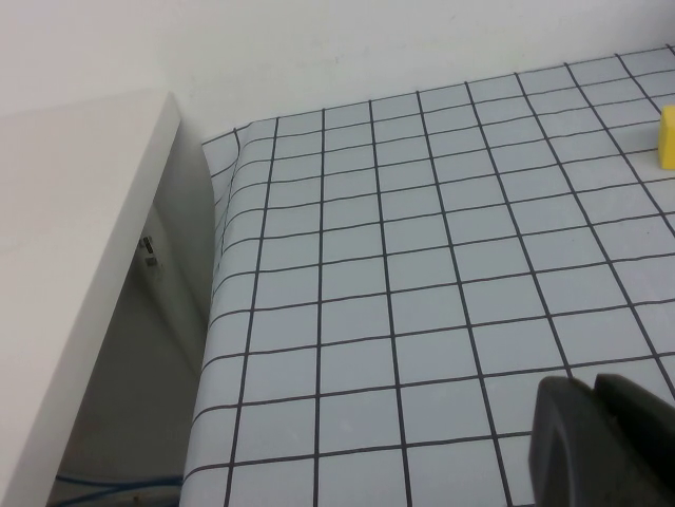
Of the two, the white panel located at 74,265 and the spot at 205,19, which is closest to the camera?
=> the white panel located at 74,265
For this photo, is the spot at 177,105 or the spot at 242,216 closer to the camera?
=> the spot at 242,216
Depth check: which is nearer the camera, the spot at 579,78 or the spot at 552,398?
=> the spot at 552,398
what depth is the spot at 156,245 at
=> 64.4 centimeters
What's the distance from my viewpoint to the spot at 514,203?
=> 49.2 centimeters
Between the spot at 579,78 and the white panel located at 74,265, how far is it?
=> 48.1 centimeters
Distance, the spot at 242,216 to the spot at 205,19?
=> 19.3 centimeters
